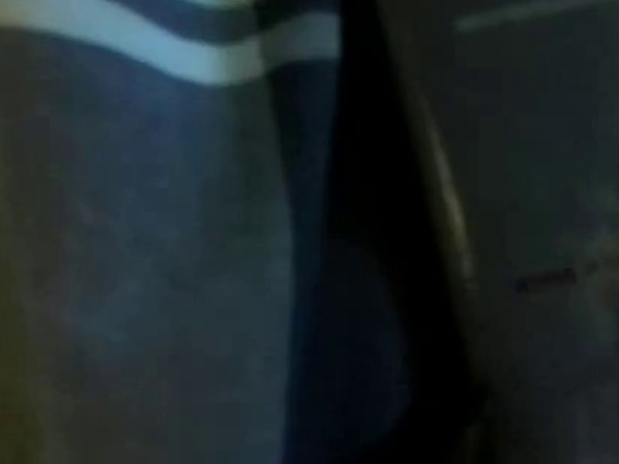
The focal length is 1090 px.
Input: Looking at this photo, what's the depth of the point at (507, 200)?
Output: Approximately 0.139 metres.
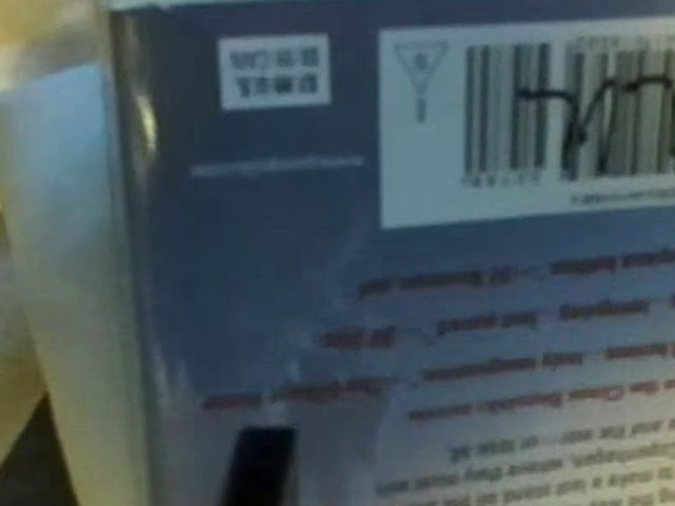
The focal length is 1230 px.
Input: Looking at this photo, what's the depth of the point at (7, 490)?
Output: Approximately 0.279 metres.
